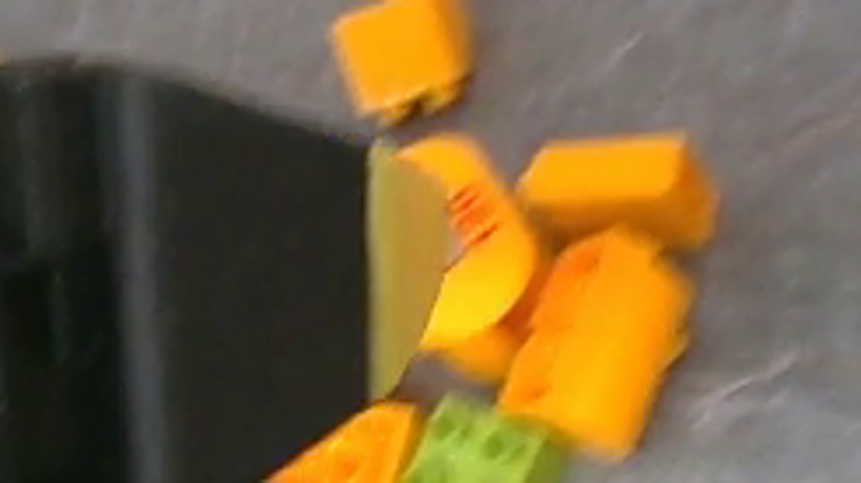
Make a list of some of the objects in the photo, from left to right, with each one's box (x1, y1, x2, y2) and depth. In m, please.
- orange toy block: [497, 228, 693, 458], 0.326 m
- orange toy block: [518, 133, 718, 252], 0.334 m

